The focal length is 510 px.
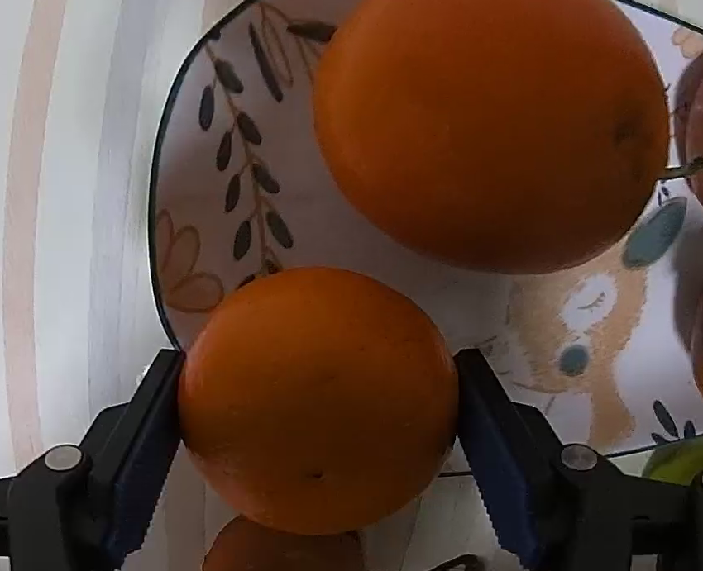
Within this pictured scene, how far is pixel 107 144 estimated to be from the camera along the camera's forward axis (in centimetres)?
14.1

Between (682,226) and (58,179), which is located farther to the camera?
(682,226)

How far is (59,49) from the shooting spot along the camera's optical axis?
0.432 ft

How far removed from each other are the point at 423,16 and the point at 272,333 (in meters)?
0.064

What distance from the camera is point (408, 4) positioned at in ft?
0.268

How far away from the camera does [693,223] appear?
0.561 ft

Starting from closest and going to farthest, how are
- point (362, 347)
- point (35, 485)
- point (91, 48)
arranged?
point (35, 485) < point (362, 347) < point (91, 48)

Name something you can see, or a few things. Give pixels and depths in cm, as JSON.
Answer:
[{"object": "patterned plate", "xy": [231, 174], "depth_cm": 13.5}, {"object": "larger orange", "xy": [491, 110], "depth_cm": 8.1}]

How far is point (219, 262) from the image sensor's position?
13.7 cm

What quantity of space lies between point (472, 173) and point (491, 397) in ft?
0.141

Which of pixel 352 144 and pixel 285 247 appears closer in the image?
pixel 352 144

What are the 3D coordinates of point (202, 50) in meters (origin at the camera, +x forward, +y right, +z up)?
(0.114, -0.038, 0.059)

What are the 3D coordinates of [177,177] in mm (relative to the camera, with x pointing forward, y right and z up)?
(123, -45, 28)

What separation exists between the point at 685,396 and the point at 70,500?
0.213 metres

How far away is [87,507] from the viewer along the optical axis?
0.065 m

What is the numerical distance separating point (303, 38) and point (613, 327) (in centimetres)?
14.8

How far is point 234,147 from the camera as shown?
0.133 m

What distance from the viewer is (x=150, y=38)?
5.36 inches
